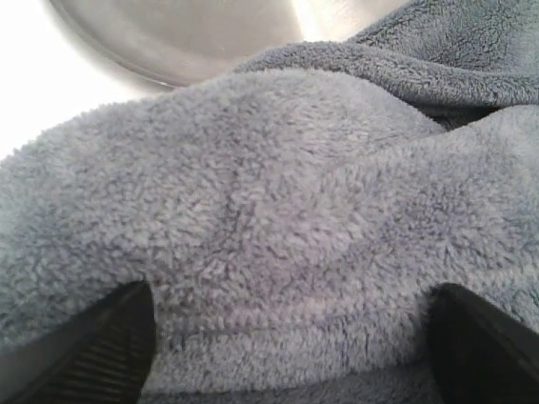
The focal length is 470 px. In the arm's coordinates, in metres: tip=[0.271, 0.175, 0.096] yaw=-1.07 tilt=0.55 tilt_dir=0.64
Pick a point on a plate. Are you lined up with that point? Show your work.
Plate: pixel (184, 33)
Where the gripper would land: (294, 341)
Offset right in the image: about -0.068 m
Offset up in the image: about 0.153 m
Image right, in the arm's axes = (cos(yaw), sin(yaw)) = (cos(-1.07), sin(-1.07)) = (0.480, -0.877)
Image up, in the arm's axes = (-sin(yaw), cos(yaw)) = (0.877, 0.480)
Move = offset right * image right + offset up * image up = -0.068 * (0.480, -0.877) + 0.153 * (0.877, 0.480) = (0.102, 0.133) m
Target = tip + move = (0.271, 0.175) + (0.102, 0.133) = (0.373, 0.308) m
Length of the move = sqrt(0.102^2 + 0.133^2) = 0.168 m
Lined up (within 0.02 m)? 0.168 >= 0.02, so no
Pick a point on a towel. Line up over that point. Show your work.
Towel: pixel (297, 191)
Where the gripper would land: (294, 341)
Offset right in the image: about 0.001 m
Offset up in the image: about 0.036 m
Image right, in the arm's axes = (cos(yaw), sin(yaw)) = (cos(-1.07), sin(-1.07)) = (0.480, -0.877)
Image up, in the arm's axes = (-sin(yaw), cos(yaw)) = (0.877, 0.480)
Move = offset right * image right + offset up * image up = 0.001 * (0.480, -0.877) + 0.036 * (0.877, 0.480) = (0.032, 0.016) m
Target = tip + move = (0.271, 0.175) + (0.032, 0.016) = (0.303, 0.191) m
Length of the move = sqrt(0.032^2 + 0.016^2) = 0.036 m
Lined up before the move (within 0.02 m)? 0.036 >= 0.02, so no
